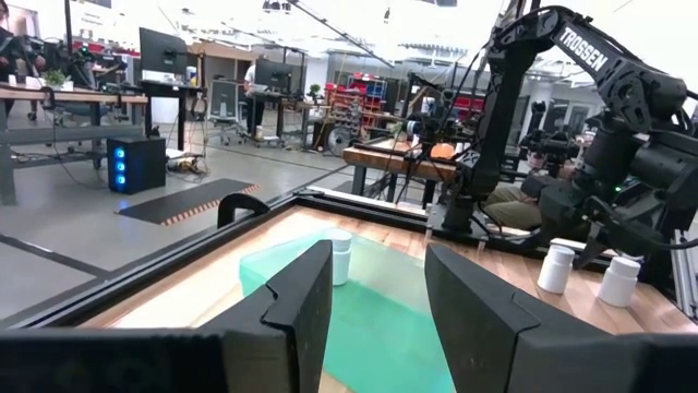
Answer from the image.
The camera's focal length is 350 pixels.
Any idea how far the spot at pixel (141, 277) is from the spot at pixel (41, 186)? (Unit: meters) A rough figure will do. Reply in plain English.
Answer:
The spot at pixel (141, 277) and the spot at pixel (41, 186) sit about 3.7 meters from each other.
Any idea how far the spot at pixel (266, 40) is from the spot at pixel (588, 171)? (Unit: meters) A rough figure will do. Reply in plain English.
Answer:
The spot at pixel (266, 40) and the spot at pixel (588, 171) sit about 5.5 meters from each other.
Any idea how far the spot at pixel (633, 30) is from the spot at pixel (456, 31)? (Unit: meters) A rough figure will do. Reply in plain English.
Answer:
The spot at pixel (633, 30) and the spot at pixel (456, 31) sit about 1.9 meters from each other.
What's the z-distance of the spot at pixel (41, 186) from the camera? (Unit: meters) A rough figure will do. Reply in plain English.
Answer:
From the viewpoint of this photo, the spot at pixel (41, 186) is 3.2 meters away.
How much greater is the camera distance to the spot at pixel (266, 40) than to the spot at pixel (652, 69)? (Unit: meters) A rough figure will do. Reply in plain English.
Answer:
The depth offset of the spot at pixel (266, 40) relative to the spot at pixel (652, 69) is 4.8 meters.
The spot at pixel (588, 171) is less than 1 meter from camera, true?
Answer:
Yes.
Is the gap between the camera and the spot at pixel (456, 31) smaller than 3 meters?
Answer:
No.
